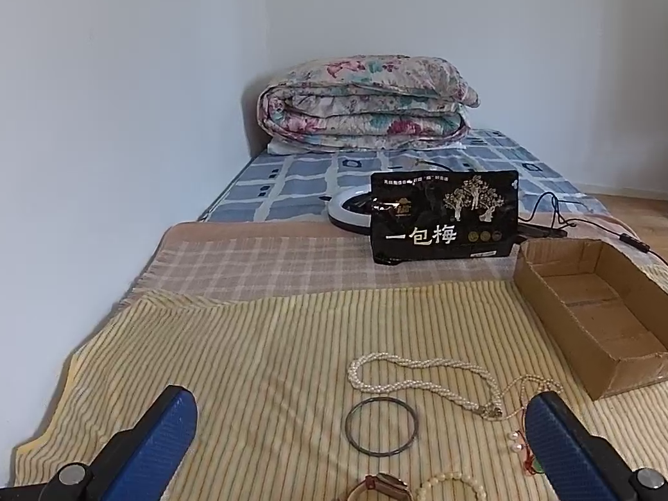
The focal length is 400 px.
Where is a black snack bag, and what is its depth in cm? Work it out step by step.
Location: (445, 224)
Edge pixels: (442, 171), (448, 259)
Apparent size = √((448 - 442)² + (259 - 171)²) = 88 px
Physical size ≈ 13.9 cm
Depth = focal length × physical size / apparent size = 400 × 13.9 / 88 = 63.2 cm
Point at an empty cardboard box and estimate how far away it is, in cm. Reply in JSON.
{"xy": [606, 311], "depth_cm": 48.0}
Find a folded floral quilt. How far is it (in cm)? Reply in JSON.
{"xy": [365, 102], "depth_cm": 122.2}
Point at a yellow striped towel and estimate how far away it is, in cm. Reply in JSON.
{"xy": [259, 362], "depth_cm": 43.6}
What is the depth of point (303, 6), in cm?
141.9
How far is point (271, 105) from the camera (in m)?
1.180
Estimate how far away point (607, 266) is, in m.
0.534
